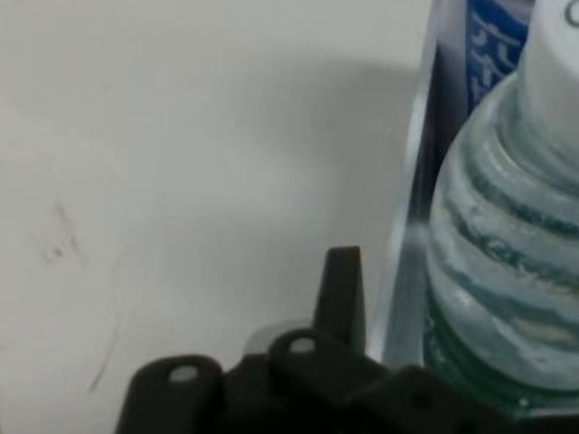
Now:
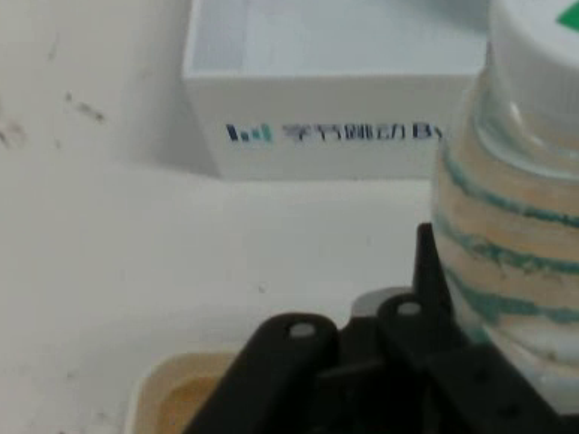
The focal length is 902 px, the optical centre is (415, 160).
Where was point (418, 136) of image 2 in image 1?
out of view
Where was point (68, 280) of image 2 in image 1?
out of view
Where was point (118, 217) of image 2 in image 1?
out of view
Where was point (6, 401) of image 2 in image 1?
out of view
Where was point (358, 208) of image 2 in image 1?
out of view
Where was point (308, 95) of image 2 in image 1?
out of view
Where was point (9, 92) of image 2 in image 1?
out of view
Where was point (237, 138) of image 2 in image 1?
out of view
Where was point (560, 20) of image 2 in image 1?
moved
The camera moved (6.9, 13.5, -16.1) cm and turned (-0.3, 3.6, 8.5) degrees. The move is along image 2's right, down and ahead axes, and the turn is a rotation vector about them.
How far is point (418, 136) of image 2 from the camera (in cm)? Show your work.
In image 1: out of view, so can't triangulate
Depth by eye ≈ 38.3 cm
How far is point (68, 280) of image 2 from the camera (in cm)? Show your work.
In image 1: out of view, so can't triangulate
Depth by eye ≈ 38.9 cm
